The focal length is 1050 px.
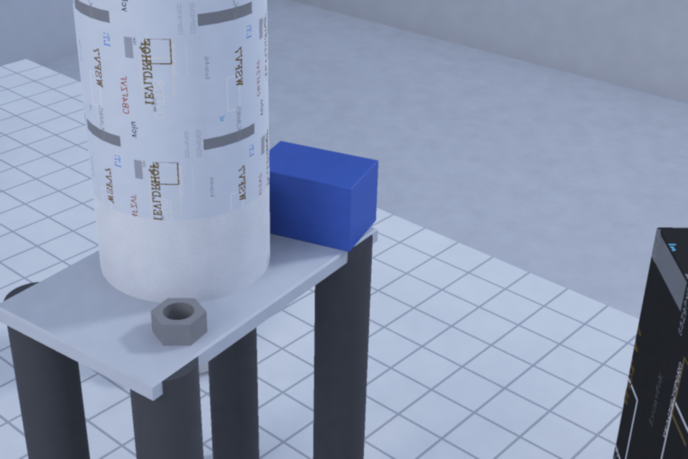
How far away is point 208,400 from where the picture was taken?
674 mm

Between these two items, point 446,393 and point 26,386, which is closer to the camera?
point 26,386

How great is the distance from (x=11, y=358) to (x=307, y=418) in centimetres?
21.0

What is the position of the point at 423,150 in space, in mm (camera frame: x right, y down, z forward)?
(217, -213, 2850)

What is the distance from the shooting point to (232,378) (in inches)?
22.57

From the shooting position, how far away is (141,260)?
0.435m

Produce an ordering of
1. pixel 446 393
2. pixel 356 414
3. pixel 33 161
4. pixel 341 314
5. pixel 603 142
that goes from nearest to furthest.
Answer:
1. pixel 341 314
2. pixel 356 414
3. pixel 446 393
4. pixel 33 161
5. pixel 603 142

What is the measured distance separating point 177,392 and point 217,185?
0.274 feet

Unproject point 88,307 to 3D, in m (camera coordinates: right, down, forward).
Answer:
(-0.107, 0.033, 0.438)

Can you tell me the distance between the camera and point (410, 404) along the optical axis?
0.676 metres

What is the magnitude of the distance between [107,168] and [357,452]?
0.216 m

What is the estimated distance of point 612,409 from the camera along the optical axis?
0.676 metres

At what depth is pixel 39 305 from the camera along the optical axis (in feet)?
1.440

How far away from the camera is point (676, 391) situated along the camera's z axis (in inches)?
19.40

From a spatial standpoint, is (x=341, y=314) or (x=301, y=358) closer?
(x=341, y=314)

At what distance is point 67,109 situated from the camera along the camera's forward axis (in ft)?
3.569
